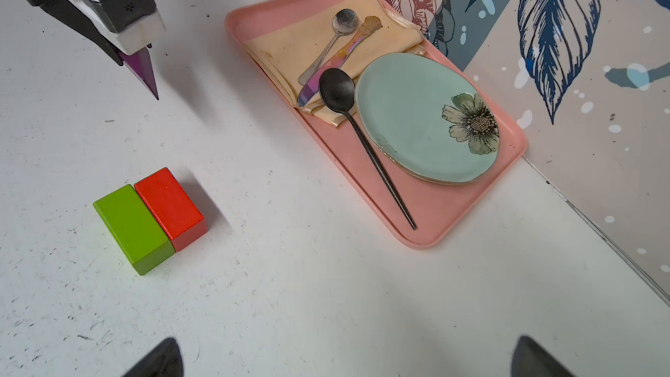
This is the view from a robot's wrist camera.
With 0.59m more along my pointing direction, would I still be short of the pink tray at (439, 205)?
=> No
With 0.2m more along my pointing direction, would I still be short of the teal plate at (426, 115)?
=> Yes
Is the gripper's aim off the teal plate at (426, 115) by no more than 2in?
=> No
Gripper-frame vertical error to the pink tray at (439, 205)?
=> 0.127m down
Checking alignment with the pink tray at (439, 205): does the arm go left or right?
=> Right
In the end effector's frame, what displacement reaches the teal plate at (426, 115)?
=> 0.099m right / 0.062m down / 0.364m forward
